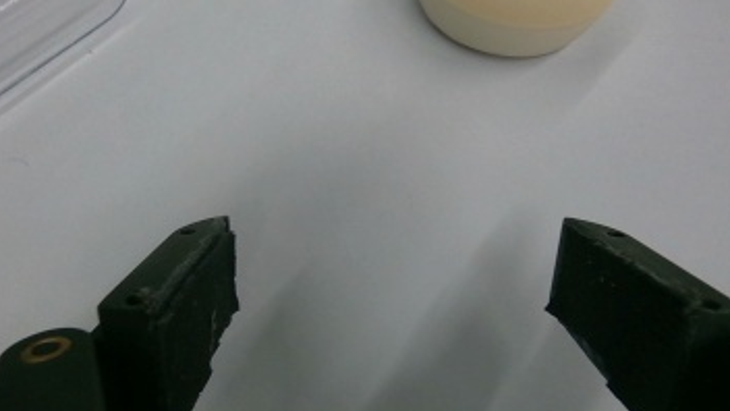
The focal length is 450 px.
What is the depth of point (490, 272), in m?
0.12
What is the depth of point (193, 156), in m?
0.14
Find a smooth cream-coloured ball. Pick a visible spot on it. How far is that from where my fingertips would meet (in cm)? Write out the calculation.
Where the fingertips would meet: at (393, 246), depth ≈ 11.4 cm
Smooth cream-coloured ball: at (515, 11), depth ≈ 12.7 cm
Ahead = object depth − fingertip depth = 12.7 − 11.4 = 1.3 cm
Right of the fingertips ≈ 3.6 cm
Down from the fingertips ≈ -6.6 cm
Distance = √(ahead² + right² + down²) = √(1.3² + 3.6² + (-6.6)²) = 7.6 cm
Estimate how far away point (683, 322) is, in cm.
6.5
